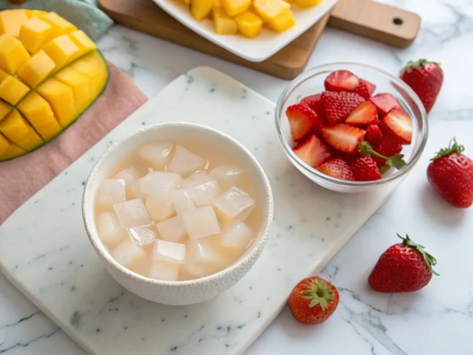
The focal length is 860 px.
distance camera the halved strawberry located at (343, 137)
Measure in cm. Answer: 52.4 cm.
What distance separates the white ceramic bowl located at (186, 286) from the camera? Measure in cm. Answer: 44.4 cm.
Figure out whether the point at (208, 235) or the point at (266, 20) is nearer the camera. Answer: The point at (208, 235).
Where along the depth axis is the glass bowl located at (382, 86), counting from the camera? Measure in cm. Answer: 56.6 cm.
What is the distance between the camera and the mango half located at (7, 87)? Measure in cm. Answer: 54.5 cm.
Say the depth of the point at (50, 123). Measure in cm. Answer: 56.0 cm.
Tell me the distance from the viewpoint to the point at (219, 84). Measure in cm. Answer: 58.4 cm.
